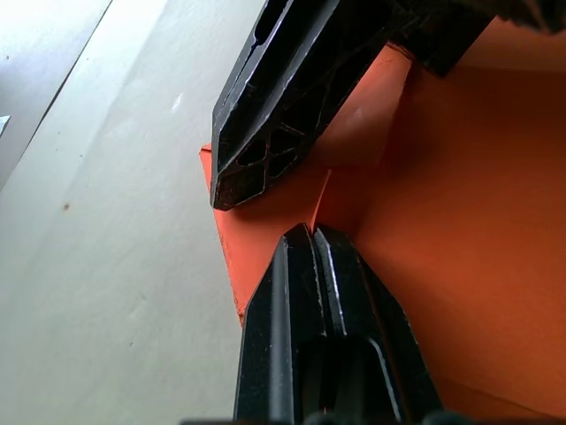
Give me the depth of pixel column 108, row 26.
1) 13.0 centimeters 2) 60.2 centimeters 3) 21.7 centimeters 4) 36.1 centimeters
3
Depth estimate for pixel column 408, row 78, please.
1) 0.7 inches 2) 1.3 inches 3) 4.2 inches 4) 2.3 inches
3
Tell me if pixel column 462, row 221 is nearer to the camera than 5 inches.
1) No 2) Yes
2
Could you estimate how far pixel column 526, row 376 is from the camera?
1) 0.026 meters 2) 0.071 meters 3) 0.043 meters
2
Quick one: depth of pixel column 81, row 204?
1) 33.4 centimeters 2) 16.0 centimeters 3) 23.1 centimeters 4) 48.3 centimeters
2
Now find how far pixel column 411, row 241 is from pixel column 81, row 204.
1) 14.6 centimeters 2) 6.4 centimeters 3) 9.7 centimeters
1
